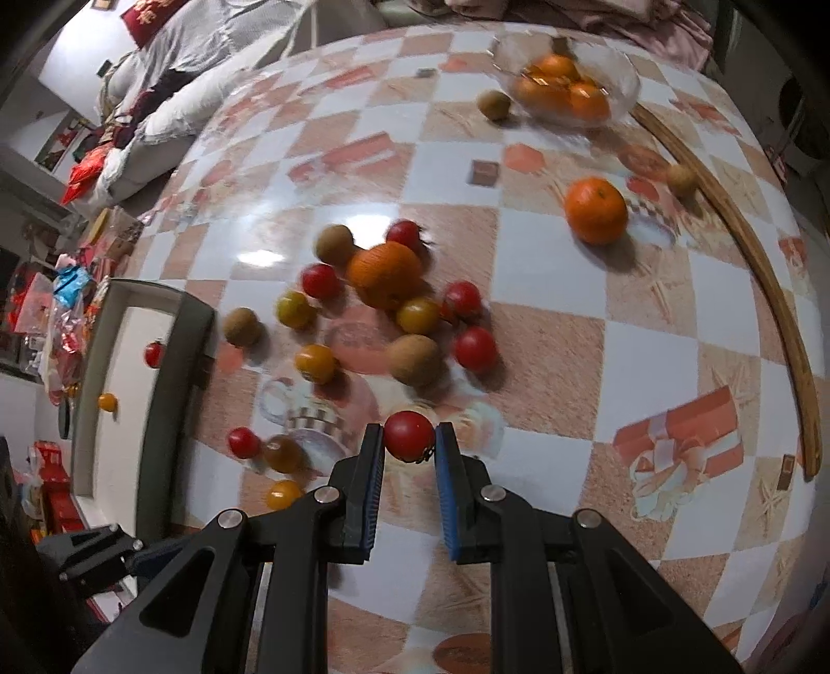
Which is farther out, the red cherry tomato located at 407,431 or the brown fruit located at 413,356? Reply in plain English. For the red cherry tomato located at 407,431 versus the brown fruit located at 413,356, the deeper object is the brown fruit.
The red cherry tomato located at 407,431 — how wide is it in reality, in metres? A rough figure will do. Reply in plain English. Side to side, the width of the red cherry tomato located at 407,431 is about 0.02m.
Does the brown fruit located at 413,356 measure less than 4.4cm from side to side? Yes.
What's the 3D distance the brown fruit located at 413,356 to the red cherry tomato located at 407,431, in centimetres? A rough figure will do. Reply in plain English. The 3D distance between the brown fruit located at 413,356 and the red cherry tomato located at 407,431 comes to 4cm.
